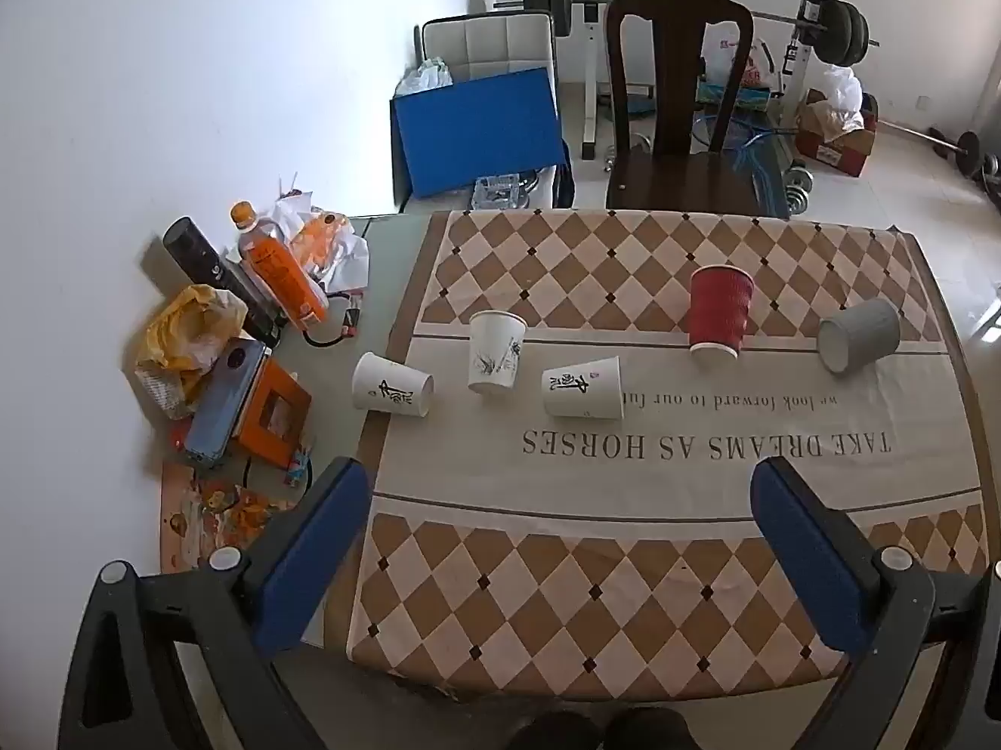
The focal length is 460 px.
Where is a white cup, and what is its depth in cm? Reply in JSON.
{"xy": [384, 386], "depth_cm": 52.2}
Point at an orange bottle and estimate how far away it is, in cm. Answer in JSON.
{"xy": [270, 257], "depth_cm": 51.3}
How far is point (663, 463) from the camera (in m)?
0.51
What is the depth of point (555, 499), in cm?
49.5
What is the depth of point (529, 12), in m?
1.12
